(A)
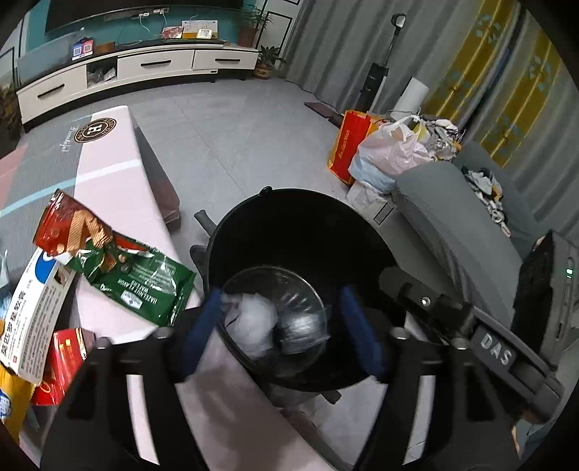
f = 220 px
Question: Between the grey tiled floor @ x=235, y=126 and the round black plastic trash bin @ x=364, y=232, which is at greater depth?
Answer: The grey tiled floor

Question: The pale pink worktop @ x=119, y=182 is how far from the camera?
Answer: 20.8 centimetres

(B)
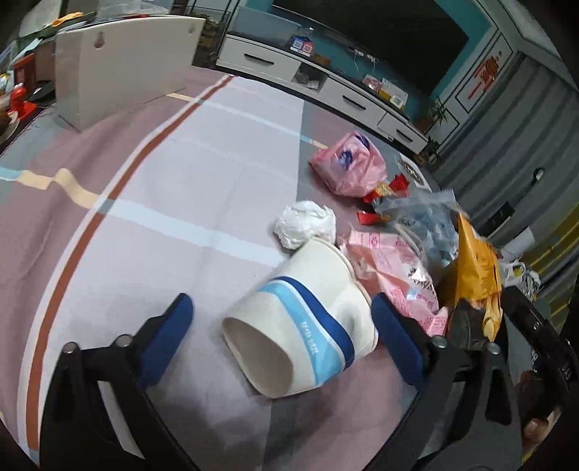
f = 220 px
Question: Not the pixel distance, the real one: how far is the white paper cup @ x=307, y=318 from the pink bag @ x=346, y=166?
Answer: 16.6 centimetres

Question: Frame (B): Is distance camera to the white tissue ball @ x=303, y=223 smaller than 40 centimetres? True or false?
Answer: True

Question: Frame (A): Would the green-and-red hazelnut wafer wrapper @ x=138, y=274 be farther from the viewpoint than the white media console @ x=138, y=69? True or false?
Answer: False

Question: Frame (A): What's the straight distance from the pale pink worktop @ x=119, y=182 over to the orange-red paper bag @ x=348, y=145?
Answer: 100.5 centimetres

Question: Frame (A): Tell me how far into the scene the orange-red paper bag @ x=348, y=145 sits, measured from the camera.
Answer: 98.7 centimetres

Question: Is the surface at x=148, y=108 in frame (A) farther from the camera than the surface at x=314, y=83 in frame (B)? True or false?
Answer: False

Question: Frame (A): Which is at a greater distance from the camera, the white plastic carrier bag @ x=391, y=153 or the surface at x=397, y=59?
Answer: The surface at x=397, y=59

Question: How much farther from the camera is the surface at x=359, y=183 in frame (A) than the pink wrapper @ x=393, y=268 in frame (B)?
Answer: 77.4 centimetres

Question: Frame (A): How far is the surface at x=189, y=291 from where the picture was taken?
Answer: 16.6 centimetres

